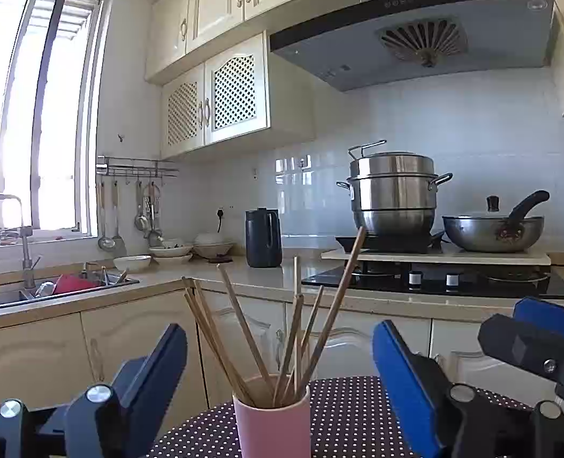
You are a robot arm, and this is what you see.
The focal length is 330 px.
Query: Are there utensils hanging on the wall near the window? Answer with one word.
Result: Yes
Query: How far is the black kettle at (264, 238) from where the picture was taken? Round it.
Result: 50 inches
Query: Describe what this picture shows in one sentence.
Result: A kitchen with cream cabinets, a sink by a window and pots on a black stove, with a pink cup of wooden sticks on a polka-dot surface between blue and black gripper fingers in the foreground.
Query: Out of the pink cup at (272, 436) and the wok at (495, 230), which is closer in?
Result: The pink cup
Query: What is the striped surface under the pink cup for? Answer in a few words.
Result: It's polka-dotted, not striped.
